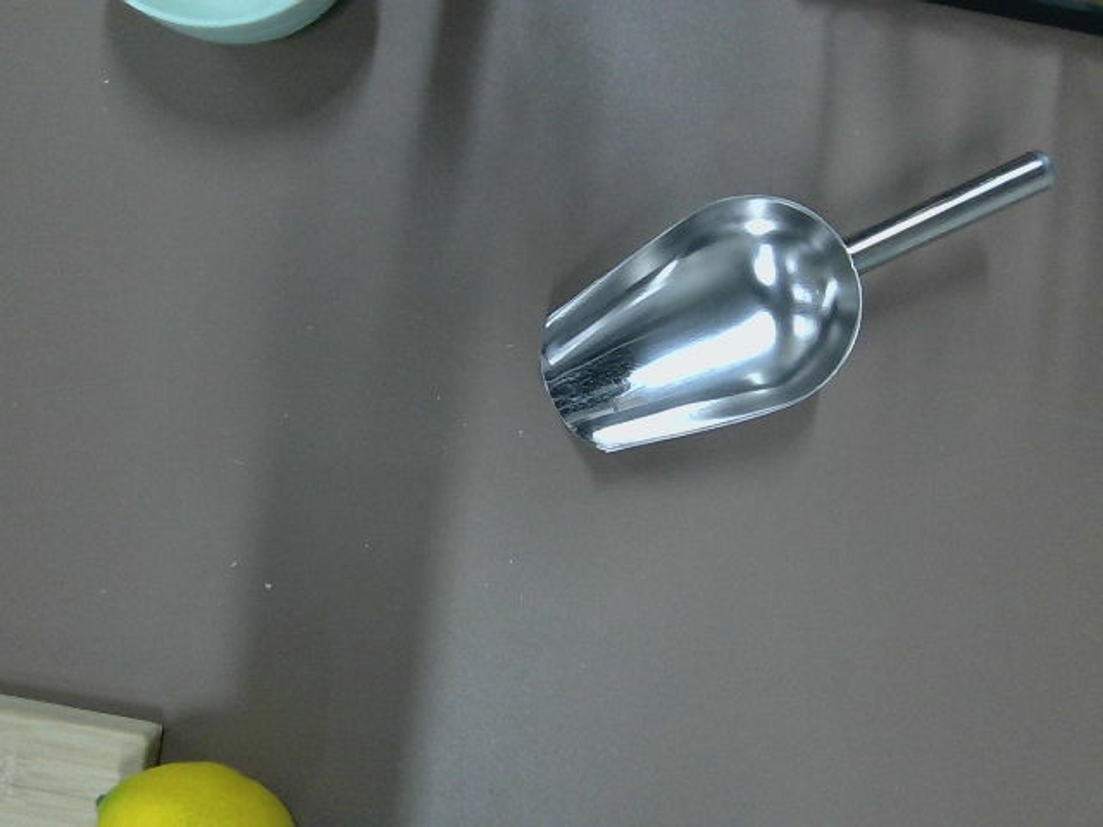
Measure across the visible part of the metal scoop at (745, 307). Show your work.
Actual span ≈ 24.0 cm
Endpoints: (556, 402), (1046, 157)
Apparent span = sqrt((1046 - 556)^2 + (402 - 157)^2) = 548 px
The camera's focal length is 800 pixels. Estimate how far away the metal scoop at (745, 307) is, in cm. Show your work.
Distance from the camera = focal length * actual span / apparent span = 800 * 24.0 / 548 = 35.0 cm
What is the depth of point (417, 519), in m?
0.391
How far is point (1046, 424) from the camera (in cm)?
39.7
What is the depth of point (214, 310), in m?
0.393
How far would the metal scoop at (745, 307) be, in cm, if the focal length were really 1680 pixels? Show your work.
Distance from the camera = focal length * actual span / apparent span = 1680 * 24.0 / 548 = 73.6 cm
